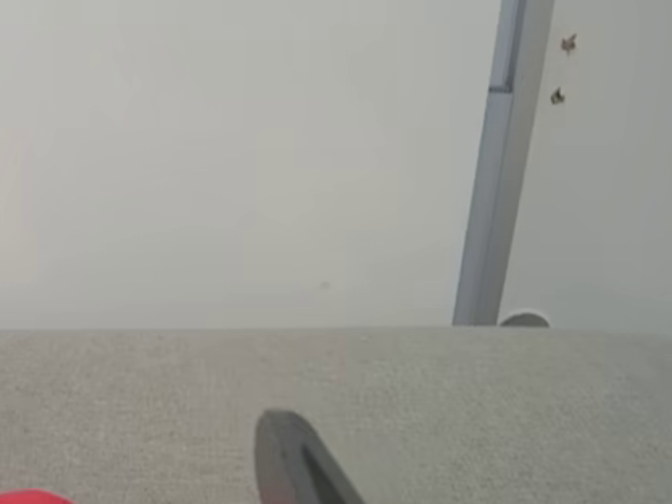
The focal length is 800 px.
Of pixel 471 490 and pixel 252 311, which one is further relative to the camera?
pixel 252 311

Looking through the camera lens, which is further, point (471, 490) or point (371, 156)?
point (371, 156)

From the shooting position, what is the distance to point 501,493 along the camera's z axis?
339 millimetres

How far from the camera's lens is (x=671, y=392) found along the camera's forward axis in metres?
0.44

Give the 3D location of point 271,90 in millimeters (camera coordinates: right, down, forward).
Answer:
(-48, -115, 599)

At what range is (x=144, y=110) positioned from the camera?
586 millimetres

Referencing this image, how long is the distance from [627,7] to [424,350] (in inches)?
13.50

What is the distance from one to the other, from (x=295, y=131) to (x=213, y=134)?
2.32 inches

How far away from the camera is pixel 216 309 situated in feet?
2.12

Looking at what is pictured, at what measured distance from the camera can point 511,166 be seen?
0.68 m

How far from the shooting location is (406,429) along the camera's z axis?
1.230 feet

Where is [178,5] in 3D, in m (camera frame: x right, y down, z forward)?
(-0.108, -0.170, 0.566)

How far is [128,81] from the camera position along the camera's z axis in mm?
578

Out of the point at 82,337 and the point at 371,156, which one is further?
the point at 371,156

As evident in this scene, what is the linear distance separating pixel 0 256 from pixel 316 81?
27.1 centimetres

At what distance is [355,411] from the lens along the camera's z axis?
38.4 centimetres

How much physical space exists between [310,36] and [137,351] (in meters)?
0.27

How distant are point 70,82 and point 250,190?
15.6cm

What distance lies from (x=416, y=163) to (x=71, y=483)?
0.40 meters

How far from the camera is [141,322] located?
0.64m

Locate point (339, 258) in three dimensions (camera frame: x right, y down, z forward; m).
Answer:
(0.001, 0.005, 0.651)
